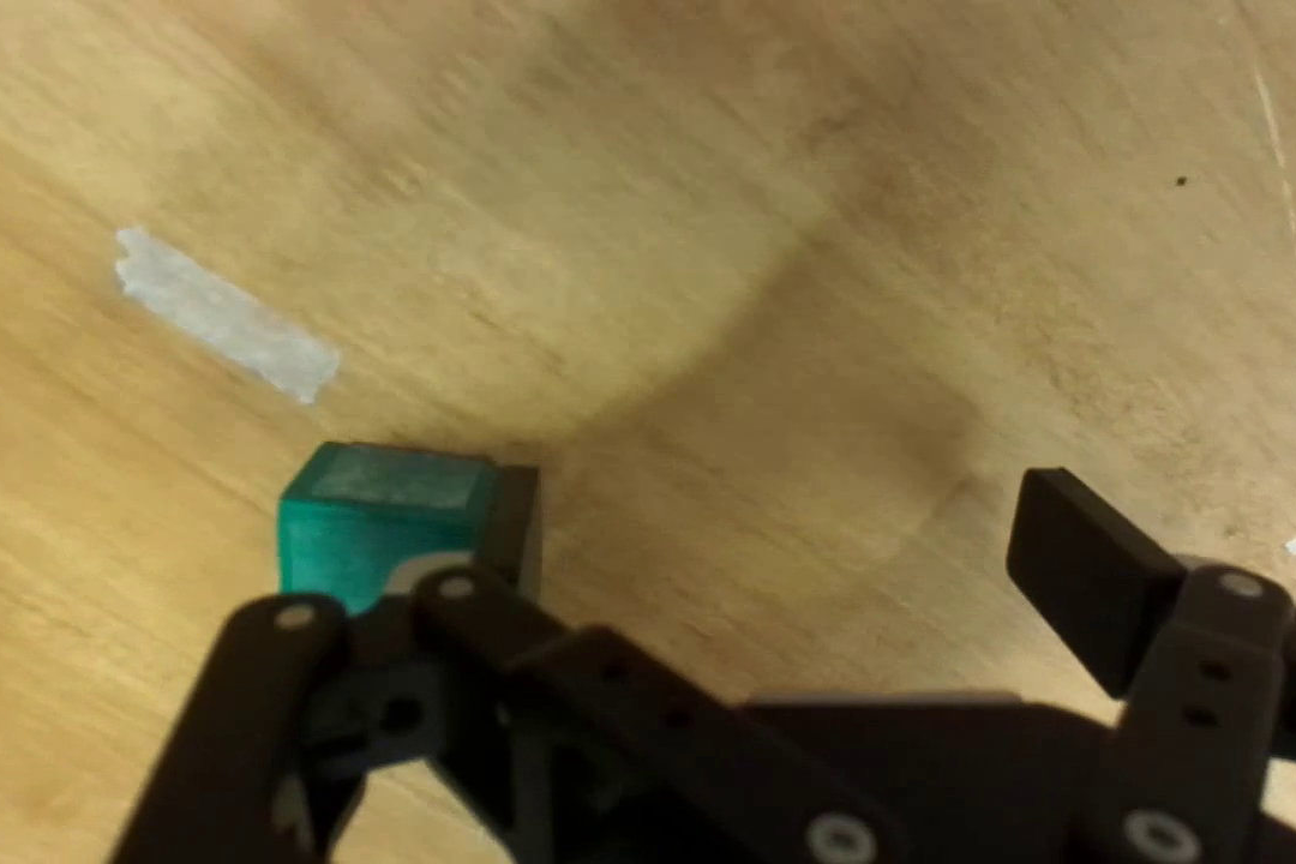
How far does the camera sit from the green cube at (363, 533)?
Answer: 14.3 cm or so.
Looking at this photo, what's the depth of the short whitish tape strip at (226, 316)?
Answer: I'd say 15.6 cm.
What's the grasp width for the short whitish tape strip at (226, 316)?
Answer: I'd estimate 1.3 cm.
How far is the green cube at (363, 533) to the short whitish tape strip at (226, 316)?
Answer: About 4.8 cm, straight-line.
